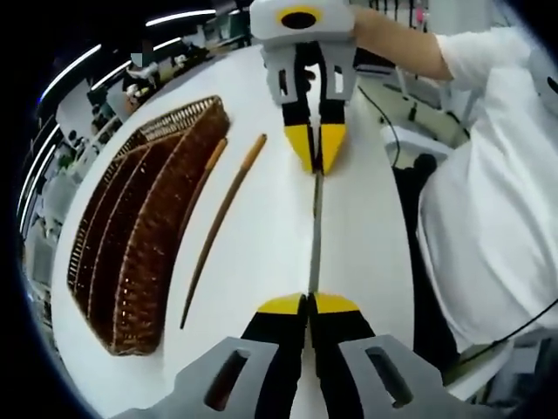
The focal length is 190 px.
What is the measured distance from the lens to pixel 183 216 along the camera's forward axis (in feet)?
0.543

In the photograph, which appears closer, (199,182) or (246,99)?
(199,182)

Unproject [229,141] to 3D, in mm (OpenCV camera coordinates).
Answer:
(-94, -99, 224)

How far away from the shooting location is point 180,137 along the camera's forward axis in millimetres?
178

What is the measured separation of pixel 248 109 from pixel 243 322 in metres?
0.303

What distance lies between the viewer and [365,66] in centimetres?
180.5

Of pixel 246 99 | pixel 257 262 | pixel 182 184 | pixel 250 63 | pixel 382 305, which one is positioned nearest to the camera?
pixel 382 305

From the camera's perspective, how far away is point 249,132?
0.748ft

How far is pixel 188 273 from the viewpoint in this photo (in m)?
0.138

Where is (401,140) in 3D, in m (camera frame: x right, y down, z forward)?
(0.219, -0.159, 0.329)

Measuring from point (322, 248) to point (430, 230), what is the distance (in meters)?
0.186

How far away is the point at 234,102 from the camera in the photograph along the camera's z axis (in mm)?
297

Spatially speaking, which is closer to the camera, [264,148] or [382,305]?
[382,305]

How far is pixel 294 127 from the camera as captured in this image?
145 mm

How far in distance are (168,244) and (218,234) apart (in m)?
0.055

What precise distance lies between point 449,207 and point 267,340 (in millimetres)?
241

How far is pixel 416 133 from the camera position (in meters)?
0.346

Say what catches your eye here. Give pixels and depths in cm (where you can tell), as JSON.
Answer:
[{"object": "thin utensil", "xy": [316, 227], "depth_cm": 14.8}, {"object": "counter", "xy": [261, 253], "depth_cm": 14.1}, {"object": "wicker tray", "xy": [131, 253]}]
